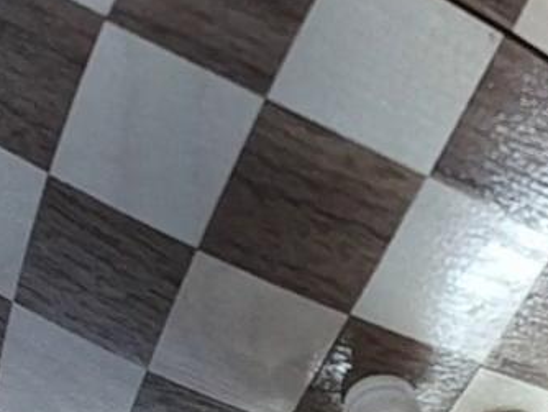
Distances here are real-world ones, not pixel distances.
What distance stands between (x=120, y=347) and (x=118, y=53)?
0.185ft

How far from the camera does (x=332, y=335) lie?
0.340ft

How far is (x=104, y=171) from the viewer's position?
0.096m

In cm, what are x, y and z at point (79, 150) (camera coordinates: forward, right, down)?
(9.5, -3.5, -0.9)

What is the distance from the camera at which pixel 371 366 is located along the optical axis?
0.346ft

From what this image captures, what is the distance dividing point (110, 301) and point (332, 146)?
5.2 cm

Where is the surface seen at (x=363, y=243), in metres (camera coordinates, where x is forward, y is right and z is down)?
(0.097, 0.016, 0.007)

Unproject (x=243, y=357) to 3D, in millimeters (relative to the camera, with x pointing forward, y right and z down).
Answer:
(106, -6, 29)

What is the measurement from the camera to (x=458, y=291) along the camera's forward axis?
0.326 ft

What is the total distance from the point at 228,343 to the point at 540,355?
0.064 m

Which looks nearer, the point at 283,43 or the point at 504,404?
the point at 283,43

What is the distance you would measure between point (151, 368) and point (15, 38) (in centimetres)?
6.8

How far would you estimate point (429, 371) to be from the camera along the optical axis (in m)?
0.105

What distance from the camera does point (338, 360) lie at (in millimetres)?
105

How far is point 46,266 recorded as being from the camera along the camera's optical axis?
0.103m

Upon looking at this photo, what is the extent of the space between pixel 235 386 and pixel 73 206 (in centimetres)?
4.7

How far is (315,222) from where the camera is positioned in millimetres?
96

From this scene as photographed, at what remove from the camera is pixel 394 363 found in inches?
4.13
